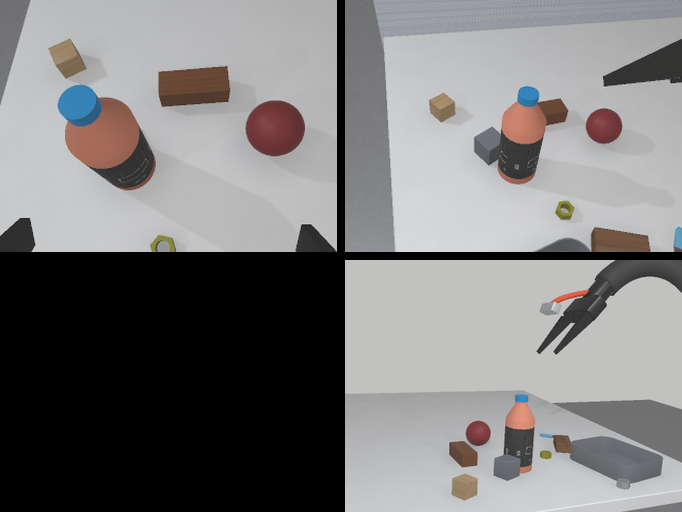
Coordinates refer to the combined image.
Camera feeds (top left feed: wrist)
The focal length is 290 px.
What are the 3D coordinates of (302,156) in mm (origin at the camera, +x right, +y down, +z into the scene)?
(168, 39, 356)

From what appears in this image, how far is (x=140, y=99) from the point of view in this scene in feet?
1.365

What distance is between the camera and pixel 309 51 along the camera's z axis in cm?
41.7

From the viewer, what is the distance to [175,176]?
36.4 centimetres

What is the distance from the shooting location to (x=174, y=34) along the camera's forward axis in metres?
0.457

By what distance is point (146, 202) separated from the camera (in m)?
0.355

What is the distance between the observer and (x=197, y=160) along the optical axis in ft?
1.213

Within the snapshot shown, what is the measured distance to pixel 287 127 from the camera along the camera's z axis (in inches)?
12.10

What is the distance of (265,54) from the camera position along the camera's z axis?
423mm

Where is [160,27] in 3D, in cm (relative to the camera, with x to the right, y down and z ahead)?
(-1.2, -15.8, 46.6)

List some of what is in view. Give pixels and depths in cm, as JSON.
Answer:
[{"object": "nut", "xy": [155, 250], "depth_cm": 31.9}, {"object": "bottle", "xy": [106, 137], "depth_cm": 24.2}, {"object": "ball", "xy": [275, 128], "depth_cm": 30.9}]
